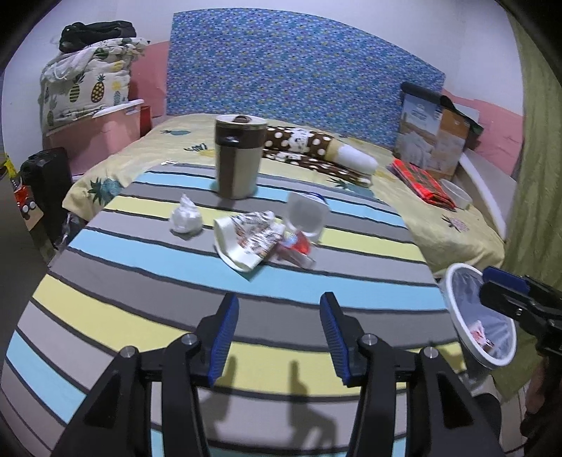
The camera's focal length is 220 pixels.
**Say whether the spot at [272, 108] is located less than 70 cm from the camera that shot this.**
nope

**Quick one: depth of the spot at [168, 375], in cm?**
roughly 5.5 cm

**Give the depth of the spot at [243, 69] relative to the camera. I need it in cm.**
roughly 102.4 cm

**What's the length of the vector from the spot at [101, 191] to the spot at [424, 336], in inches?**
roughly 32.2 in

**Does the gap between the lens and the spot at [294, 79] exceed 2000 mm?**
nope

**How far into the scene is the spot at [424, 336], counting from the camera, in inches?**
roughly 8.2 in

